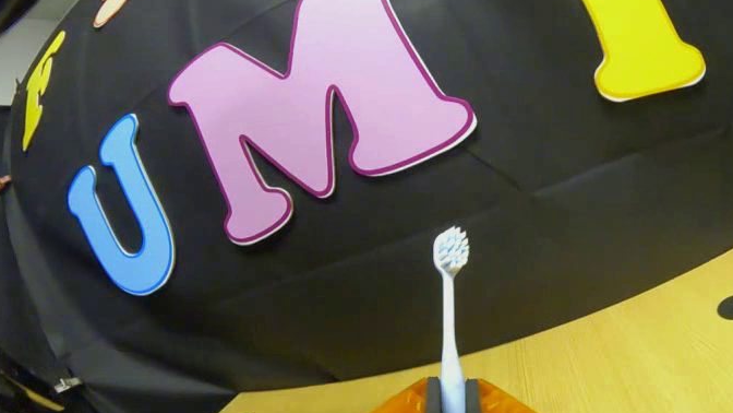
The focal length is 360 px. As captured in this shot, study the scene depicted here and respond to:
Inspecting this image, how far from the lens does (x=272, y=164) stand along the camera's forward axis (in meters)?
0.429

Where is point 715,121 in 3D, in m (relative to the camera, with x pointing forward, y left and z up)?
(0.250, -0.403, 0.131)

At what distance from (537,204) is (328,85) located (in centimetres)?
28.6

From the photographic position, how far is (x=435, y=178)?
1.255 feet

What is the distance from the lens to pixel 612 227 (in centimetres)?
33.7

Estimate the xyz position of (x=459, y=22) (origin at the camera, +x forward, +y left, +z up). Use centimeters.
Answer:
(33.0, -8.9, 23.4)

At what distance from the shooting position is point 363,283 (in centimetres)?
45.2

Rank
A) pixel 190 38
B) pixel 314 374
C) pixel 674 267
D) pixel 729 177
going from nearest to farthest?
pixel 729 177 < pixel 674 267 < pixel 190 38 < pixel 314 374

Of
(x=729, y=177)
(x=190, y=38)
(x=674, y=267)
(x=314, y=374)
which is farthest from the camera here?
(x=314, y=374)

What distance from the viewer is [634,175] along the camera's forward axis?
0.312m

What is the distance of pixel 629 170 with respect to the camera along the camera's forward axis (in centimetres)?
31.2

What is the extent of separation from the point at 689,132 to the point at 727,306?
242 mm

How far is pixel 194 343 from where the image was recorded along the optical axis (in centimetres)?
59.9

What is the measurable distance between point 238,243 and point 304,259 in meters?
0.104

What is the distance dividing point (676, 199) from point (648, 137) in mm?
99

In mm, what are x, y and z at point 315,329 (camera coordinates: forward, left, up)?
(511, 86, -211)

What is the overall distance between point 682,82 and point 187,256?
2.448 ft

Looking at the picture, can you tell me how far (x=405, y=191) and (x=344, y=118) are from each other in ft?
0.390

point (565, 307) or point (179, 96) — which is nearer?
point (565, 307)

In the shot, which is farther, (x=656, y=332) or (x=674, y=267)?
(x=674, y=267)

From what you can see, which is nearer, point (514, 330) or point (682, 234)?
point (682, 234)

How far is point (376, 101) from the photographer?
1.238 ft

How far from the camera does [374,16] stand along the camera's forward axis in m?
0.355
